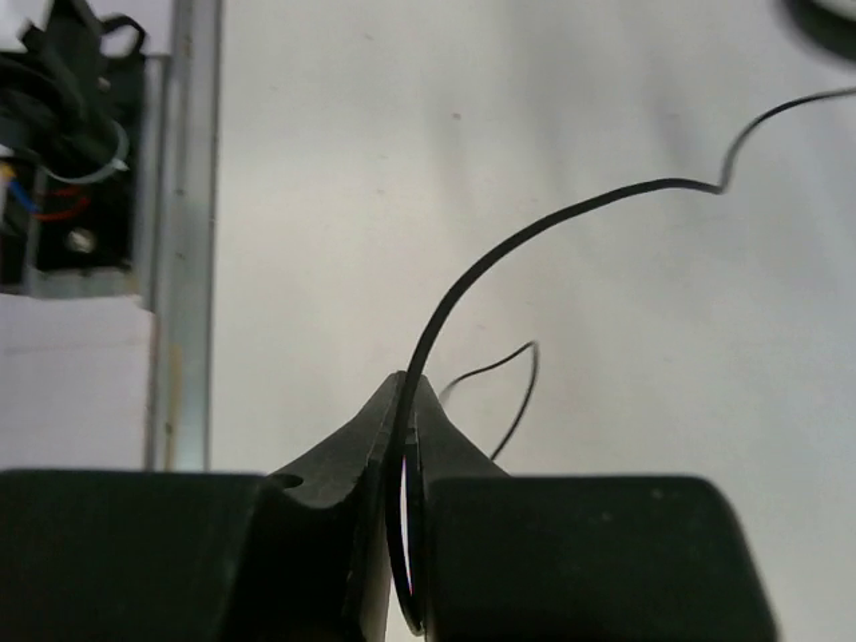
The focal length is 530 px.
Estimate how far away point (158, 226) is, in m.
0.402
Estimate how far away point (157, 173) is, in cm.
41.6
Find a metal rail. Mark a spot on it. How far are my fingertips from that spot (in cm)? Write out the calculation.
Where the fingertips would meet: pixel (406, 387), depth ≈ 14.9 cm
Metal rail: pixel (181, 228), depth ≈ 40.4 cm
Forward = object depth - fingertip depth = 40.4 - 14.9 = 25.5 cm
Right of the fingertips ≈ -18.5 cm
Down from the fingertips ≈ -9.5 cm
Total distance = sqrt(forward^2 + right^2 + down^2) = sqrt(25.5^2 + (-18.5)^2 + (-9.5)^2) = 32.9 cm
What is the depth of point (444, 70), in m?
0.483
